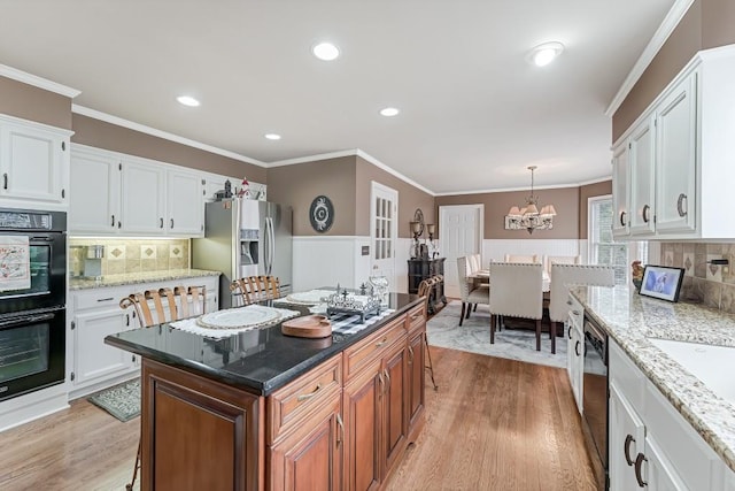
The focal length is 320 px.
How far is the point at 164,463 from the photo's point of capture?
1201 millimetres

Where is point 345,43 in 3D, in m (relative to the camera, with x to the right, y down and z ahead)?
(-0.14, -1.22, 1.94)

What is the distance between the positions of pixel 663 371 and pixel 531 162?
4.42m

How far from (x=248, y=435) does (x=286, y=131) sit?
314 cm

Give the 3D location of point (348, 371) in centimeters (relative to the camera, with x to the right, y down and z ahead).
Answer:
(-8, 53, 134)

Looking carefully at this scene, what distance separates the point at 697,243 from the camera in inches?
74.3

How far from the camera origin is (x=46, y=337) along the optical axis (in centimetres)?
241

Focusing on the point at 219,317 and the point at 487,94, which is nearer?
the point at 219,317

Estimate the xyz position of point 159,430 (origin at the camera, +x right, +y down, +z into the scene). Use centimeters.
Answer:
(-79, 70, 122)

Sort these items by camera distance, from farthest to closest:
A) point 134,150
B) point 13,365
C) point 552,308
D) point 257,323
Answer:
point 552,308 > point 134,150 > point 13,365 > point 257,323

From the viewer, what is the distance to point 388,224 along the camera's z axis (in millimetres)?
5176

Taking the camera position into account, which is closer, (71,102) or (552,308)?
(71,102)

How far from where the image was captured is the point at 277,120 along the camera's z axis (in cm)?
316

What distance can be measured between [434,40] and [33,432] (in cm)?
369

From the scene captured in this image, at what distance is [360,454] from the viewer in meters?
1.43

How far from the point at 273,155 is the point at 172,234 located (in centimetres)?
163

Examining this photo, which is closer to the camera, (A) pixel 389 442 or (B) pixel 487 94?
(A) pixel 389 442

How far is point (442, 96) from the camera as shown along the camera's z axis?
2.63 meters

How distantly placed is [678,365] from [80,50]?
340cm

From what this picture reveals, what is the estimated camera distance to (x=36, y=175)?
7.88ft

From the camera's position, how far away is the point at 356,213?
162 inches

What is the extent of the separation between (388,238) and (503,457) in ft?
11.4

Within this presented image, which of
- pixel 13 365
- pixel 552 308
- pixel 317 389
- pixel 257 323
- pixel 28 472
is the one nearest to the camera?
pixel 317 389
